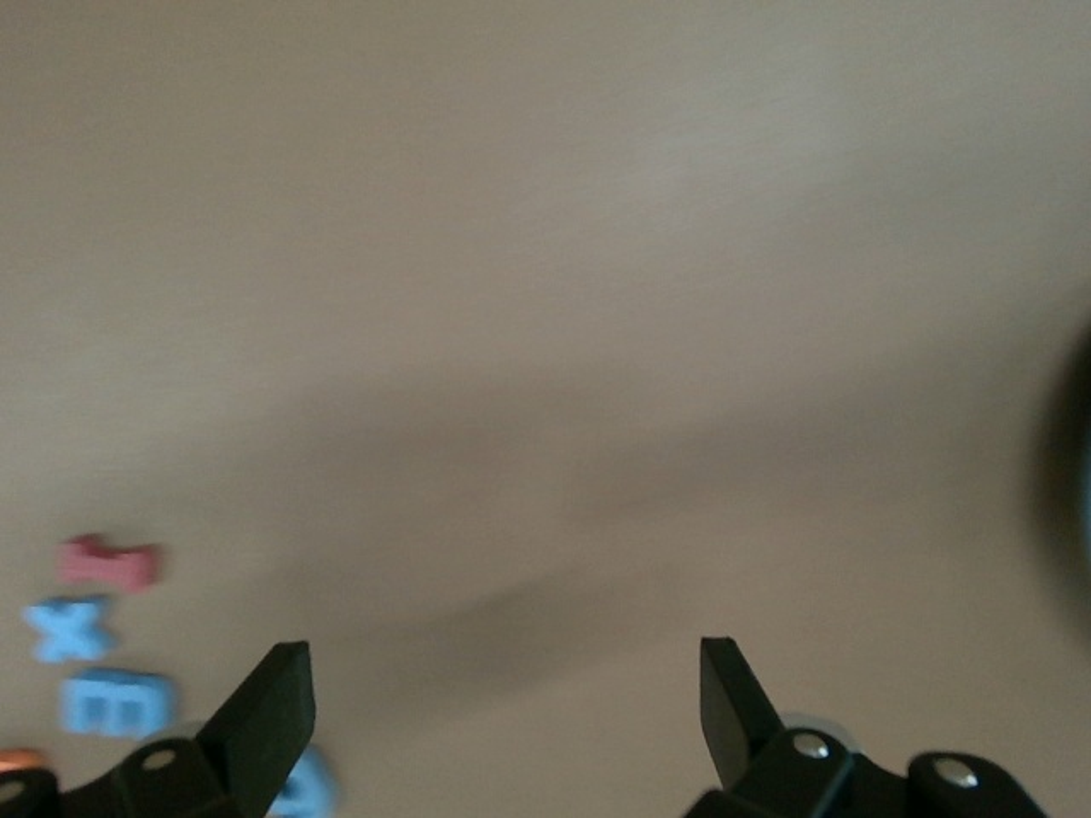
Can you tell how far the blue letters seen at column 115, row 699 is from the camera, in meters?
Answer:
Around 0.258m
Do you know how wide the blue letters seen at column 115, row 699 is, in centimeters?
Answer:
Around 2.6cm
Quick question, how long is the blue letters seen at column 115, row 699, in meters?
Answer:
Around 0.044m
